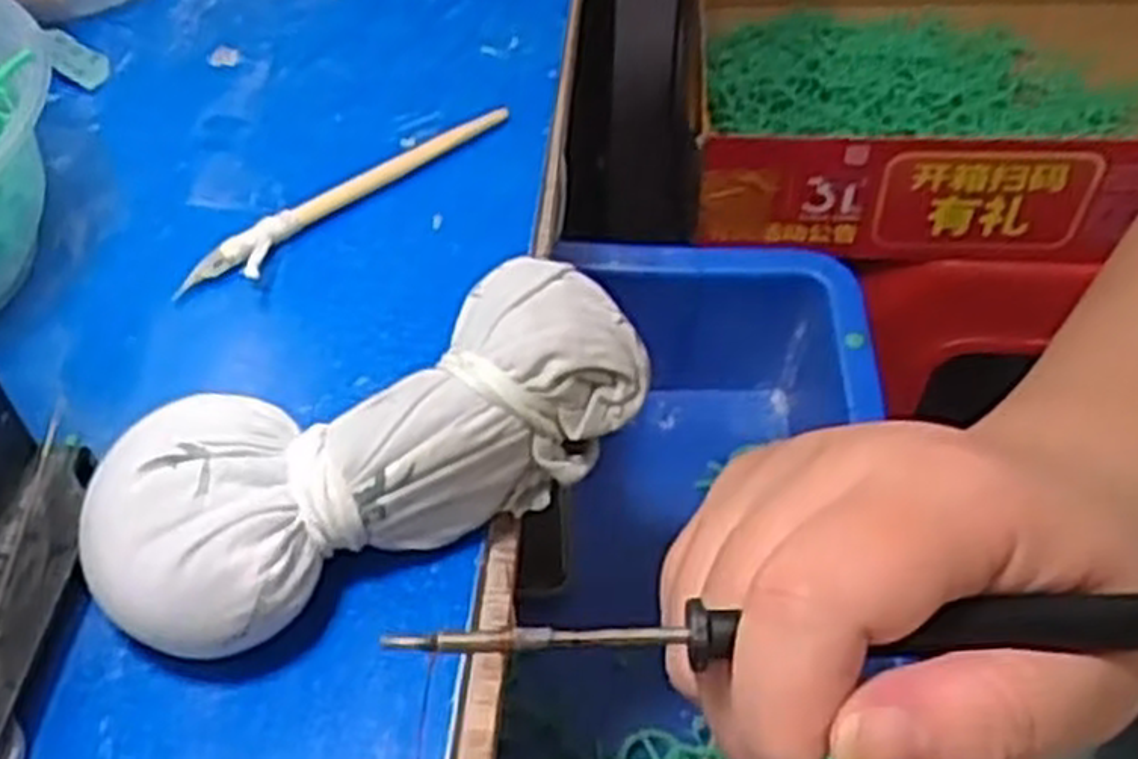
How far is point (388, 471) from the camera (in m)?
0.260
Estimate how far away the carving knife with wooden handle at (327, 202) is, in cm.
36.3
